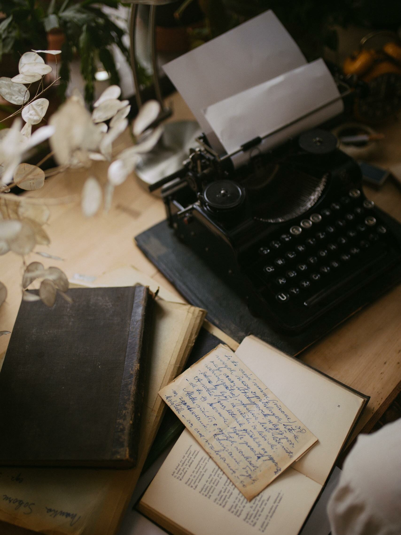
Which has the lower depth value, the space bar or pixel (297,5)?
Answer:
the space bar
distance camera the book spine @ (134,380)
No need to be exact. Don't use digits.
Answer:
fifty-nine centimetres
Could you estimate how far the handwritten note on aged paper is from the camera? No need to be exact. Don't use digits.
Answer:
sixty centimetres
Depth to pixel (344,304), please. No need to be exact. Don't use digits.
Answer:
seventy centimetres
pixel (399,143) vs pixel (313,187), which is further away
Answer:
pixel (399,143)
